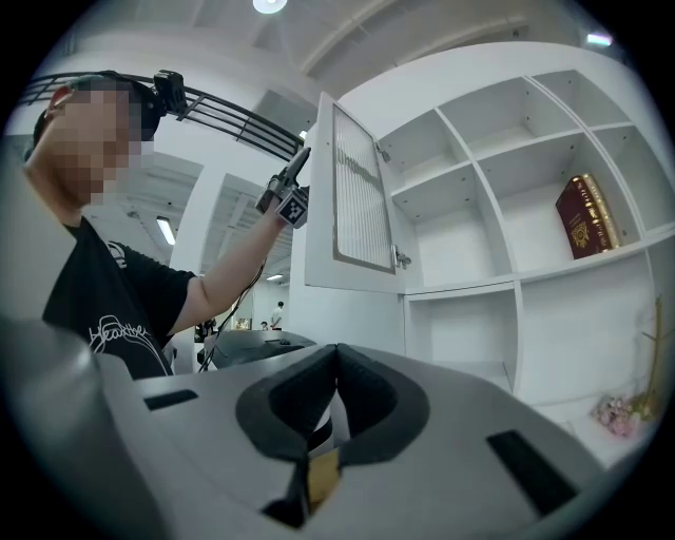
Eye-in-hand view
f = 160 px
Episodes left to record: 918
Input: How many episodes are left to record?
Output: 918 episodes
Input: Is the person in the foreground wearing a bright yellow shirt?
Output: No, the shirt is black.
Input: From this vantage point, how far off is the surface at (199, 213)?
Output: 0.98 meters
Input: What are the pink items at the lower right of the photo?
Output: They appear to be flowers.
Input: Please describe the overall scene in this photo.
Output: A person in a black T-shirt and a glove-like device reaches toward the open door of a white shelving unit in a bright indoor space. The shelves are mostly empty, apart from some dark red items with gold decoration and pink flowers lower down. Part of a grey device with black gripper jaws fills the foreground.
